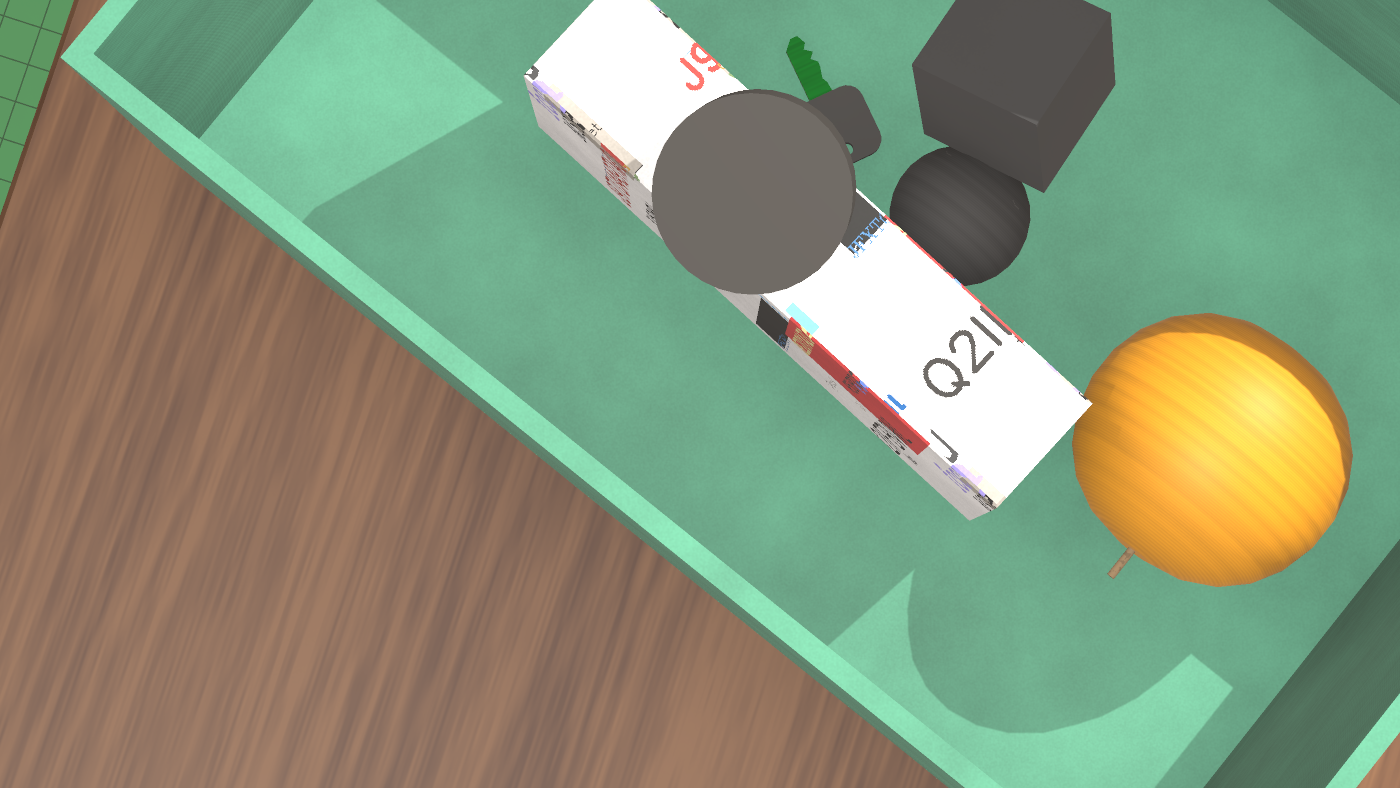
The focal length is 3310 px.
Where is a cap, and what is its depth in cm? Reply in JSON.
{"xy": [754, 191], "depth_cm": 90.6}
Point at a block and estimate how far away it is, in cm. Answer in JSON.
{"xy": [1016, 81], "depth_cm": 95.5}
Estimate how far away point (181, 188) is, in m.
1.031
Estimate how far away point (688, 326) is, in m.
1.025
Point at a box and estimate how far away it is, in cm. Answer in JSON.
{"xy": [850, 308], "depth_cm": 93.2}
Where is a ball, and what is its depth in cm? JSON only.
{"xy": [962, 214], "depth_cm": 98.5}
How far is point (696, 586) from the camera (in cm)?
102.2
